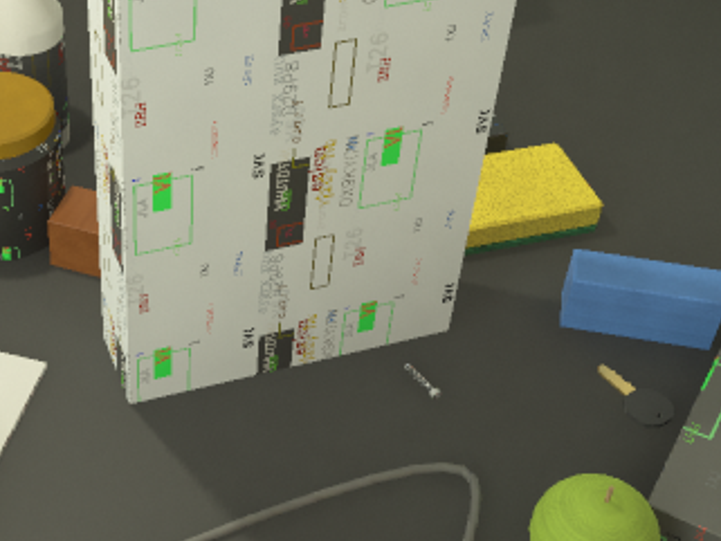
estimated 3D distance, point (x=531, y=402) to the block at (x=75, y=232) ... 29.5 cm
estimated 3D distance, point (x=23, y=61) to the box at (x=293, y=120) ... 27.8 cm
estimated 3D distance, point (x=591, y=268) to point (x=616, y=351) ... 5.4 cm
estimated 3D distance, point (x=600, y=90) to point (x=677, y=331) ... 26.5 cm
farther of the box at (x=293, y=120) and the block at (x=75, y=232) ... the block
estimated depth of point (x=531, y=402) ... 82.1 cm
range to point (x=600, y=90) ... 106.1 cm
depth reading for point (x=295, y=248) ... 75.4 cm
